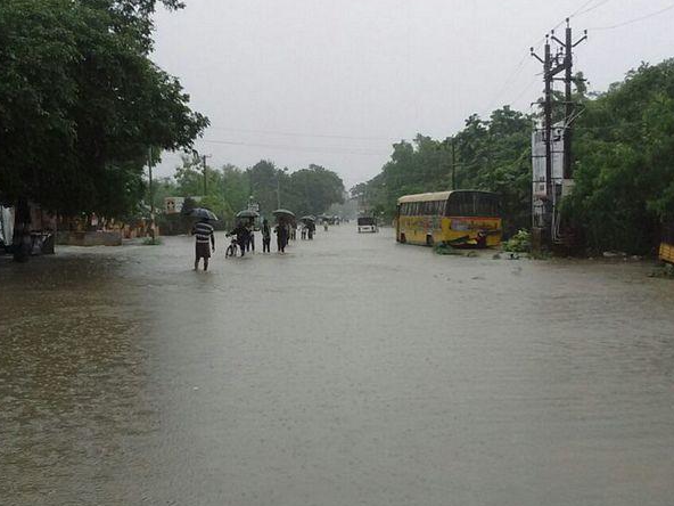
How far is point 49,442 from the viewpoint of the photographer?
6.06 m

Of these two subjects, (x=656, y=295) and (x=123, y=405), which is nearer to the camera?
(x=123, y=405)

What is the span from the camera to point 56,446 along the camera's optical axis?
19.6ft

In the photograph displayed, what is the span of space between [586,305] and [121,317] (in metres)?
7.84

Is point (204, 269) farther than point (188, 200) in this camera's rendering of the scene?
No

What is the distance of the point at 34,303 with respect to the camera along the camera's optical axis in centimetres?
1517

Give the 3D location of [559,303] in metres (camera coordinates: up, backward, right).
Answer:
(-0.89, -15.51, 3.90)

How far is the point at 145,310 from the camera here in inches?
556

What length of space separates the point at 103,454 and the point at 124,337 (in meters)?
5.43

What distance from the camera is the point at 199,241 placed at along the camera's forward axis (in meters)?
23.5

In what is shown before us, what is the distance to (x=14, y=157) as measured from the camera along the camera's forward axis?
2342 cm

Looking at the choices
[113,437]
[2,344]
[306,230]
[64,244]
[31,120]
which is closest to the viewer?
[113,437]

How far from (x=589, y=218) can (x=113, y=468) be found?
1072 inches

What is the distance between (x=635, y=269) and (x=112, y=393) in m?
19.9

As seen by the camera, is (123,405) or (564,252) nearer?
(123,405)

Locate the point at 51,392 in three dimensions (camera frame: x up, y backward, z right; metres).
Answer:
(-1.28, -7.75, -2.61)

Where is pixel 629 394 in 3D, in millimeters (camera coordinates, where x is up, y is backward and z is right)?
(-1250, -7796, 2565)

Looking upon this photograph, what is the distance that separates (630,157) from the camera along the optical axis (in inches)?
1081

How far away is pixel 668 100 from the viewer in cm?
2401

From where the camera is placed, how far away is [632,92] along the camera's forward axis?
36376mm

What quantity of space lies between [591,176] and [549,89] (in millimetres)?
5627

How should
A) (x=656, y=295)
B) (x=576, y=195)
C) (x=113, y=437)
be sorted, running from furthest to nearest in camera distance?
(x=576, y=195)
(x=656, y=295)
(x=113, y=437)

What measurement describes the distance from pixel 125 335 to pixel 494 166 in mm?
39326
